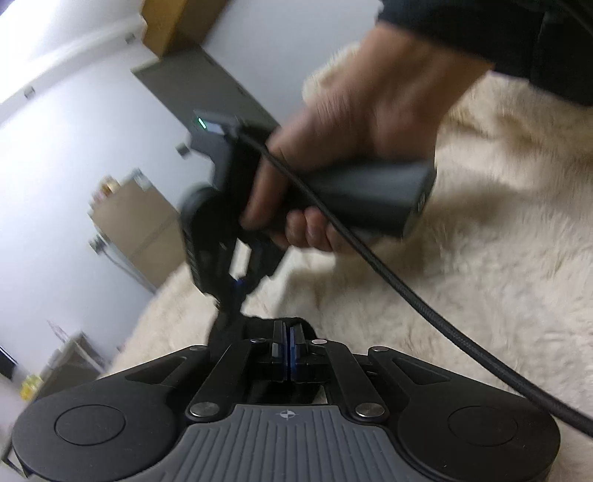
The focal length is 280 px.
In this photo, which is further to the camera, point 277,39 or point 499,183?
point 277,39

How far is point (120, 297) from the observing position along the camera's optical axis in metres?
1.500

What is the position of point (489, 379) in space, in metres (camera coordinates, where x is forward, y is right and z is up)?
(0.092, 0.090, -0.050)

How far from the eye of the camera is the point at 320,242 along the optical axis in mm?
170

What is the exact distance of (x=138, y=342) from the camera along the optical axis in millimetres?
625

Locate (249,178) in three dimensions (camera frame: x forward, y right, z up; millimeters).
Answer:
(183, -25, 60)

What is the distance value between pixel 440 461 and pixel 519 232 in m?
0.143

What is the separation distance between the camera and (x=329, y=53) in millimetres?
1642

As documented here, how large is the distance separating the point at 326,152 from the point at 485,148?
0.583 feet

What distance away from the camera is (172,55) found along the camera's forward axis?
6.198ft

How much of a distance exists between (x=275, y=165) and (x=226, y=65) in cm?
275.3

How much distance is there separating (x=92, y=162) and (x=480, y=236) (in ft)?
6.919

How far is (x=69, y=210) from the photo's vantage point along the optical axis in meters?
1.376

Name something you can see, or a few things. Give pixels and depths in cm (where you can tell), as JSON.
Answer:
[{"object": "brown fridge", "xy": [141, 230], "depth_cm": 128.3}, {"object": "black fabric", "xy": [256, 323]}, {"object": "cable", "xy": [408, 297]}]

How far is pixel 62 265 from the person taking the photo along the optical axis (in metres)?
1.312

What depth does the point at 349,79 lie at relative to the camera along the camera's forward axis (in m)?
0.121

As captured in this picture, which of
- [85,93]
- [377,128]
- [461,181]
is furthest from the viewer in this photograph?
[85,93]

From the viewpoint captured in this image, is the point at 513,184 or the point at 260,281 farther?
the point at 260,281
